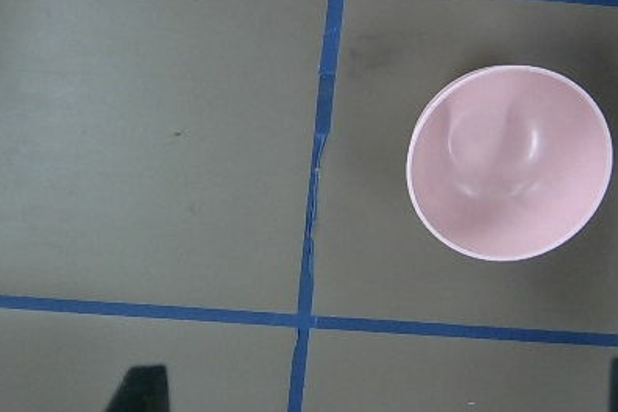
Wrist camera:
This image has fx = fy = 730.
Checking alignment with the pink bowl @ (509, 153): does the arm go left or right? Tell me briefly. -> The pink bowl? right.
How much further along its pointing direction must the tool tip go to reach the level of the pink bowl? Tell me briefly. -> 31.0 cm along the approach axis.
